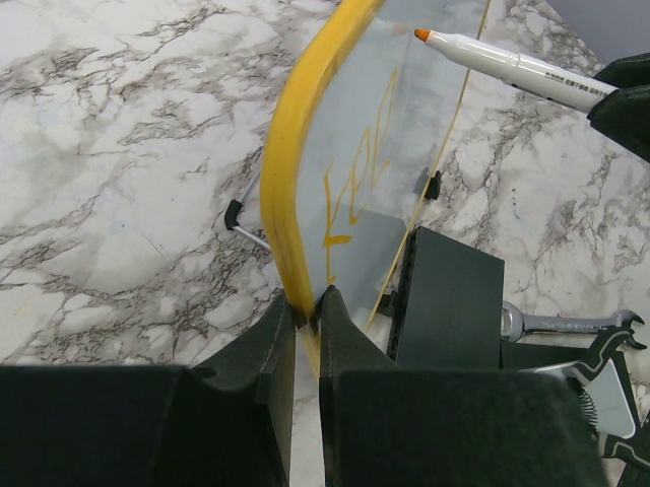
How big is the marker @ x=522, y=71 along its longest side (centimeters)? 6.3
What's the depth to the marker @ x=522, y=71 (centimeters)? 12.6
